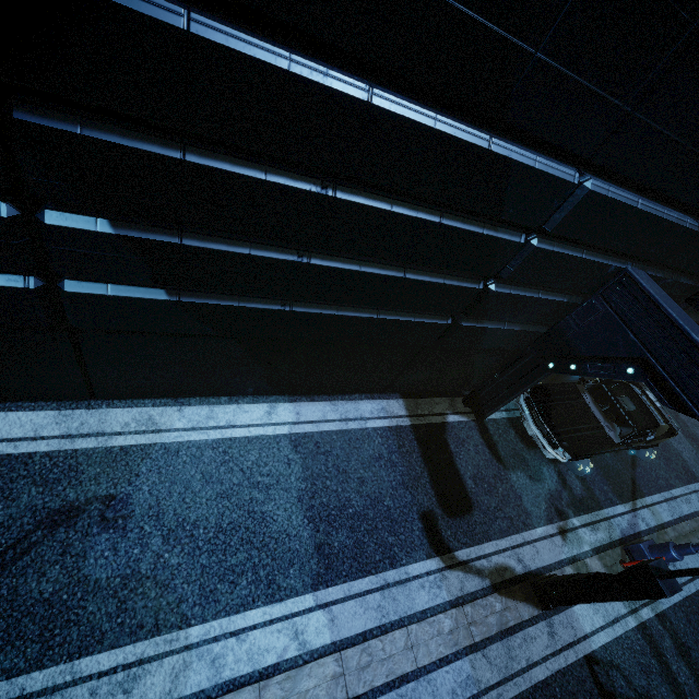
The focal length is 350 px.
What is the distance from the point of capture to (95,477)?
559cm

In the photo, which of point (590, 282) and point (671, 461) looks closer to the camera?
point (590, 282)

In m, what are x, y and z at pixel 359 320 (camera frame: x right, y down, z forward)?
(0.17, -0.48, 5.78)

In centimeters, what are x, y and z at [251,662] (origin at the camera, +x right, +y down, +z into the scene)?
(-140, 449, 501)

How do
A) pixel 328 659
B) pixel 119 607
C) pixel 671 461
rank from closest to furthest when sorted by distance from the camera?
pixel 119 607
pixel 328 659
pixel 671 461

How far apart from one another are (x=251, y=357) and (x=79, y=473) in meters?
3.20

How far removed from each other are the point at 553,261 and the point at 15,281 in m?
7.25

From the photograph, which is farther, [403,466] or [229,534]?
[403,466]

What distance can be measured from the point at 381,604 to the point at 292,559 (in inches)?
69.0

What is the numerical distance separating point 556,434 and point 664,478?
21.1 ft

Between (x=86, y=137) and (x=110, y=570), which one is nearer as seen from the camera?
(x=86, y=137)

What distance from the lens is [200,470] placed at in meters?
6.23

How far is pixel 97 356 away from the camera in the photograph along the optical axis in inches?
210

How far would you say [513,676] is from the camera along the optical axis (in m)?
6.17

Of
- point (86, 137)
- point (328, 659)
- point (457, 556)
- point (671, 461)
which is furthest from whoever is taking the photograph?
point (671, 461)

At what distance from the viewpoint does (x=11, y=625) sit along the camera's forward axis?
437 centimetres

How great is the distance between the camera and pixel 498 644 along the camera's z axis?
6410 mm

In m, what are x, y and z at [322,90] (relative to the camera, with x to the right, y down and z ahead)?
(-0.23, -2.22, 3.00)

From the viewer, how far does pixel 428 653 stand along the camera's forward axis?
19.2 feet

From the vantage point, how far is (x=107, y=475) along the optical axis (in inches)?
223

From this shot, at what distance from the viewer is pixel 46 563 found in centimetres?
481

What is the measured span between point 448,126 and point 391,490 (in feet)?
21.4

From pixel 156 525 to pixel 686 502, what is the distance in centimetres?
1473
